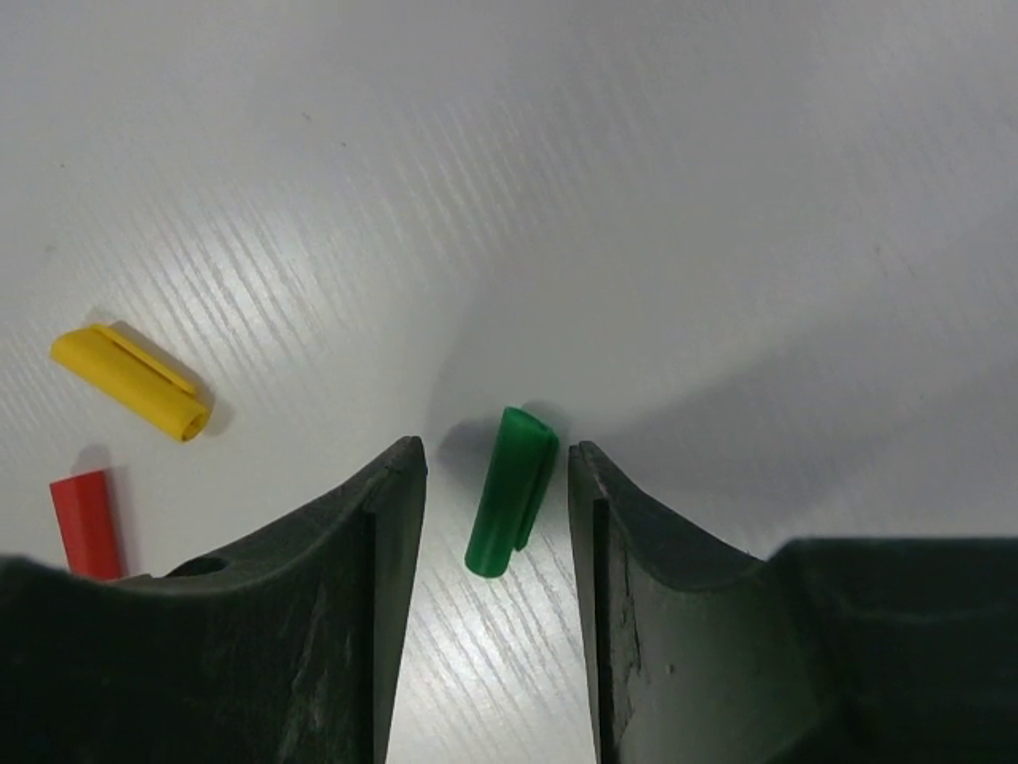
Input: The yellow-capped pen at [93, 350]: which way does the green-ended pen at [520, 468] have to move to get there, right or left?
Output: left
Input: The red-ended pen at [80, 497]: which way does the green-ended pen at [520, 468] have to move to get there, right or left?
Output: left
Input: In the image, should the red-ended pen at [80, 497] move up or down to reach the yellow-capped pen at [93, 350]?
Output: up
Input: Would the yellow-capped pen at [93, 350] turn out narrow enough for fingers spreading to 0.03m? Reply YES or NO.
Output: YES
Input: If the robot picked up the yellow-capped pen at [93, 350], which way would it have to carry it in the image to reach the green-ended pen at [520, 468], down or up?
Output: down
